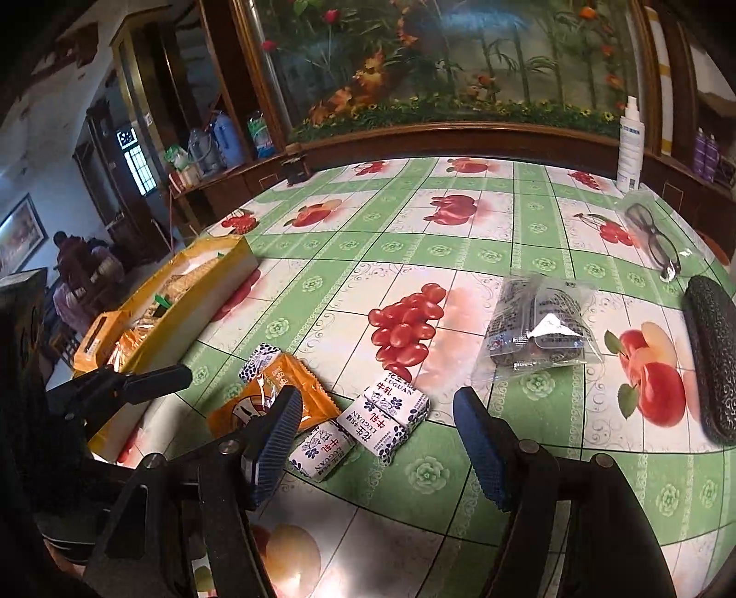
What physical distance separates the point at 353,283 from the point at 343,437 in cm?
14.7

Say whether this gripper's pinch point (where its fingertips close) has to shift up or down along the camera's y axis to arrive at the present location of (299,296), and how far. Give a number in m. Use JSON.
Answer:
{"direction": "up", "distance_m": 0.056}

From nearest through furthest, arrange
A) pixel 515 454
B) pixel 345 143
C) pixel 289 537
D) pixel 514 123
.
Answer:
pixel 515 454, pixel 289 537, pixel 514 123, pixel 345 143

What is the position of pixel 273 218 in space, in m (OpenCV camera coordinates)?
(-0.171, -0.165, 0.434)

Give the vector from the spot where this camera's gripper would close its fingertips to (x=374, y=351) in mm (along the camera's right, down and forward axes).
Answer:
(-2, -13, 63)

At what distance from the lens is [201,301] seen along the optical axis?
246 millimetres

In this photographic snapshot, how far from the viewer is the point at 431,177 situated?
0.42m

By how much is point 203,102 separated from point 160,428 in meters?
2.41

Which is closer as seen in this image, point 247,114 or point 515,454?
point 515,454

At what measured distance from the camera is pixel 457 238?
27.1 centimetres

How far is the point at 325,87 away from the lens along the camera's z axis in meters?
1.00

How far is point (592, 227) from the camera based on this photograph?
9.56 inches

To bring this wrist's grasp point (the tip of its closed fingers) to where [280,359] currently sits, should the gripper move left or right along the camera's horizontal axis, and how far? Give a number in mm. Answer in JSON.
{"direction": "left", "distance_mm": 65}

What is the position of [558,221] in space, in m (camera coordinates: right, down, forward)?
(0.210, -0.110, 0.263)

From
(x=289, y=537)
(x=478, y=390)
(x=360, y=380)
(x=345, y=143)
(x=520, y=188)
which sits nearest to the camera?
(x=289, y=537)

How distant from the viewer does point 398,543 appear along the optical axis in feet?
0.34

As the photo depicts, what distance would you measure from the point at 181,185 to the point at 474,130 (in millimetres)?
1907

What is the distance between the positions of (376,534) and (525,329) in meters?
0.13

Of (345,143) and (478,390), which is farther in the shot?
(345,143)

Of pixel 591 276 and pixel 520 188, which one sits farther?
pixel 520 188

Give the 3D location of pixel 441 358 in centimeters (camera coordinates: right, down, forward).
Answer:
(4.2, 2.6, 17.7)

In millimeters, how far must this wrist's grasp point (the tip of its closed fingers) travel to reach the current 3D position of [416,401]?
26

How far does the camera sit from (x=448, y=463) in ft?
0.42

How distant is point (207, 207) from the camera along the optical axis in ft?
5.85

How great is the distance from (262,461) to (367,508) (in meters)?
0.08

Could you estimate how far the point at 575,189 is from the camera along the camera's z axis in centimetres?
31.6

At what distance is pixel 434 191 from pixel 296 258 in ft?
0.70
